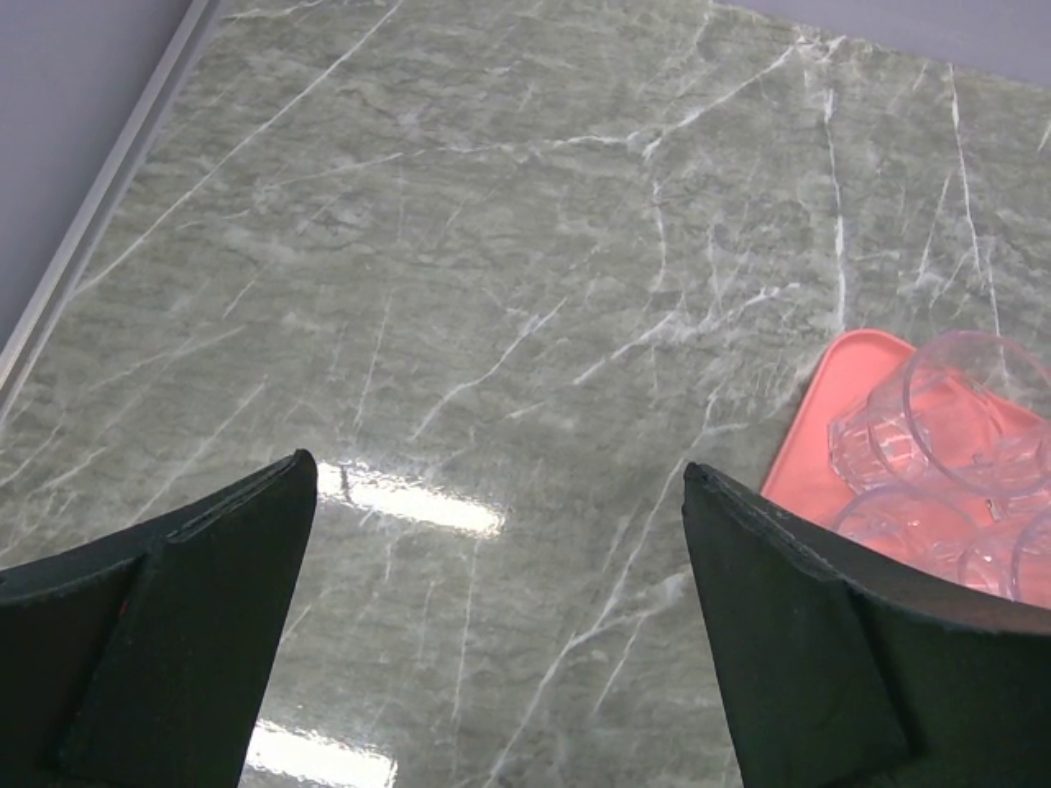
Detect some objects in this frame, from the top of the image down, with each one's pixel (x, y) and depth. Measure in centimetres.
1. clear plastic cup: [966, 411], 39.4 cm
2. clear plastic cup: [1023, 468], 39.0 cm
3. clear plastic cup: [922, 529], 37.5 cm
4. clear plastic cup: [1032, 552], 37.8 cm
5. clear plastic cup: [986, 567], 37.4 cm

